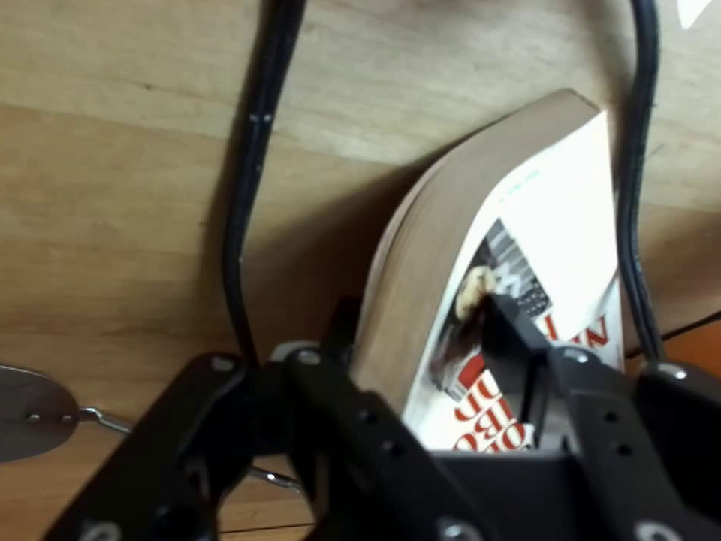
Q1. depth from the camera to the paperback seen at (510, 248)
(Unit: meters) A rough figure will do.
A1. Looks like 0.16 m.

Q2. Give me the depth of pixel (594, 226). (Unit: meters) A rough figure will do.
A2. About 0.17 m from the camera.

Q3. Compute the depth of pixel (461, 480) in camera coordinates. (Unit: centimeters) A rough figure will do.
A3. The camera is 9 cm from pixel (461, 480).

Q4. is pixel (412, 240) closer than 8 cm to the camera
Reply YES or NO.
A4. NO

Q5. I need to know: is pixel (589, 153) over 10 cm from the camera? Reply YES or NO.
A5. YES

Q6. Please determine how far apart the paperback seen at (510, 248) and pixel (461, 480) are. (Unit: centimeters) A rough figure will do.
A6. Around 8 cm.

